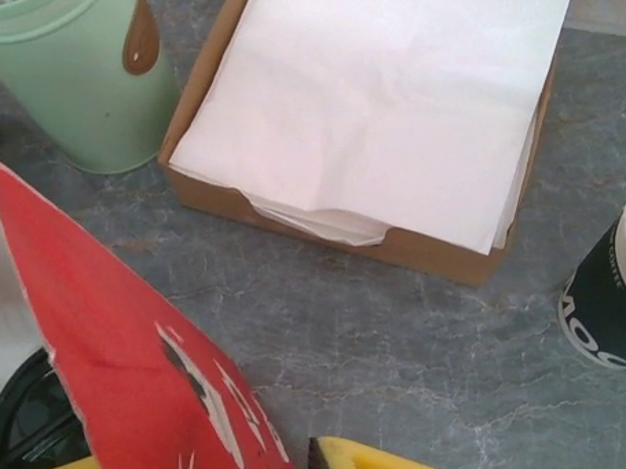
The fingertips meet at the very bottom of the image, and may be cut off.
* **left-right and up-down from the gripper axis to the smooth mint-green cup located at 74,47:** 0.09 m left / 0.05 m up
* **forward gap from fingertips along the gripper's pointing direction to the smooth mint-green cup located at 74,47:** 0.25 m
